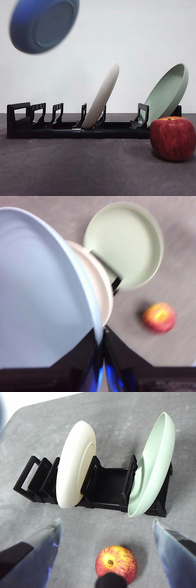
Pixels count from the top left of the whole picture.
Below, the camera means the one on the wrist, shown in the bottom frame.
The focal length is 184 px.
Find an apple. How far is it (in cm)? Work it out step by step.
Location: (116, 562)
Edges: (96, 558), (137, 569)
Span in the image = √((137 − 96)² + (569 − 558)²) = 42 px
Real span ≈ 7.5 cm
Distance from the camera = focal length × real span ÷ span in the image = 184 × 7.5 ÷ 42 = 32.9 cm
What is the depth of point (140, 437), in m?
0.532
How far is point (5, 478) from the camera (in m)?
0.691
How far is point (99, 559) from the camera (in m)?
0.333
